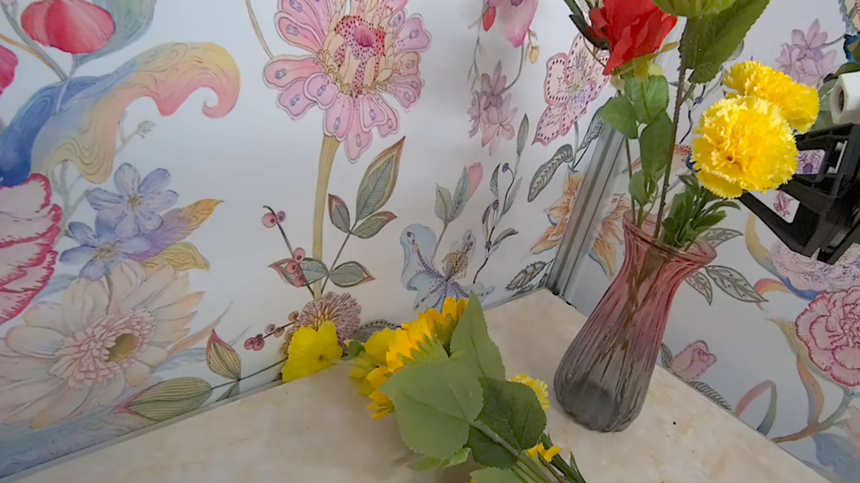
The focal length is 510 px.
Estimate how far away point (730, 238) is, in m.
0.74
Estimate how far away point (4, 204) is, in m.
0.29
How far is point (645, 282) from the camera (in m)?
0.51
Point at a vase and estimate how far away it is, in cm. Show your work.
Location: (605, 372)
Opposite edges: (582, 425), (667, 246)
Apparent size = √((667 - 582)² + (425 - 246)²) = 198 px
Real size ≈ 20.9 cm
Distance = focal length · real size / apparent size = 510 · 20.9 / 198 = 53.8 cm
